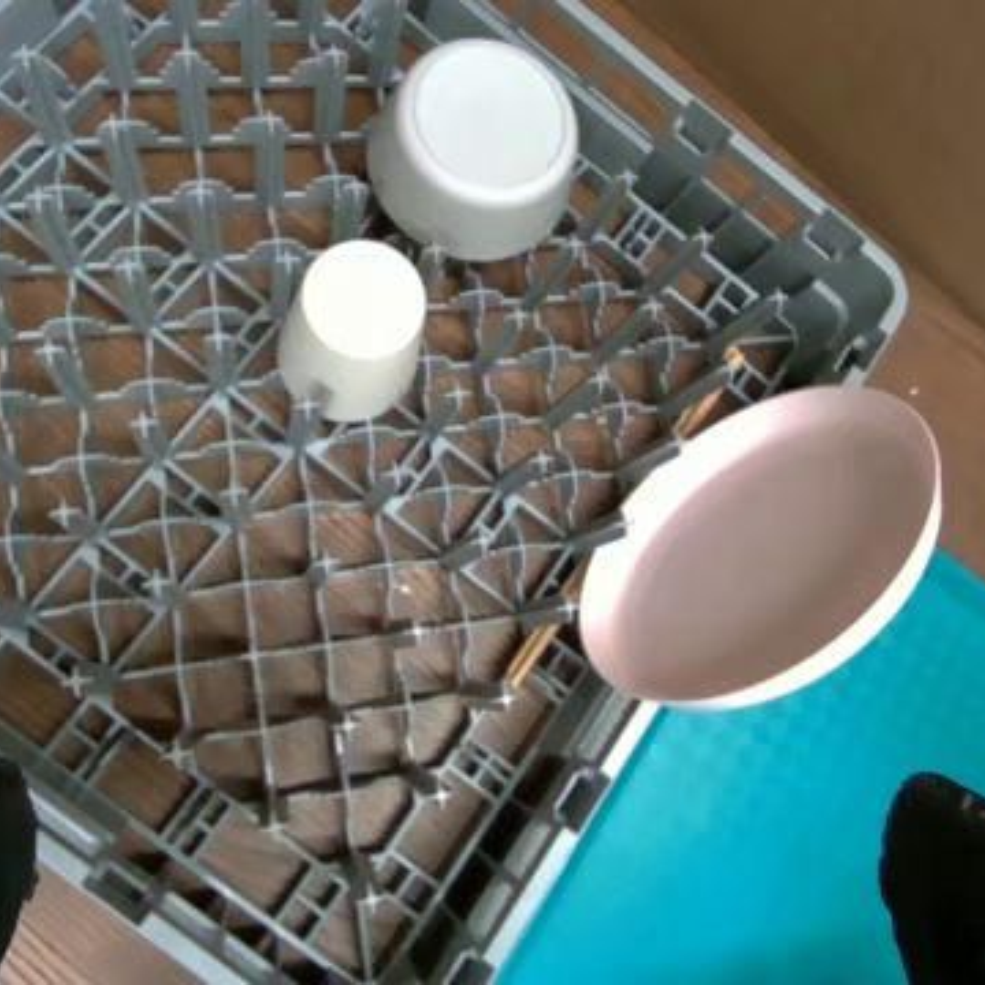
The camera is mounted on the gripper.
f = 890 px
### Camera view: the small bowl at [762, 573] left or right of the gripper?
My answer: right.

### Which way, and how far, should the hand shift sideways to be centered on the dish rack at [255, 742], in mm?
It comes to 109 mm to the left.

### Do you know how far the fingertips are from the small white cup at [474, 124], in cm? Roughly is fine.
It's 43 cm.

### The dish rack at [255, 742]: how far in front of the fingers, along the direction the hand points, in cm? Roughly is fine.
Approximately 29 cm.

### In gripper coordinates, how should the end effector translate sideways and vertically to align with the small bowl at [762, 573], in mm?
It's 140 mm to the right and 143 mm down.

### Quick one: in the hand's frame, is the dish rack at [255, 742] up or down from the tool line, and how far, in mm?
The gripper's vertical error to the dish rack at [255, 742], expressed in its own frame, is 252 mm down.

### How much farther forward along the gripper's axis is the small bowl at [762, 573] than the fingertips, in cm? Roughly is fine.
About 28 cm along the axis.

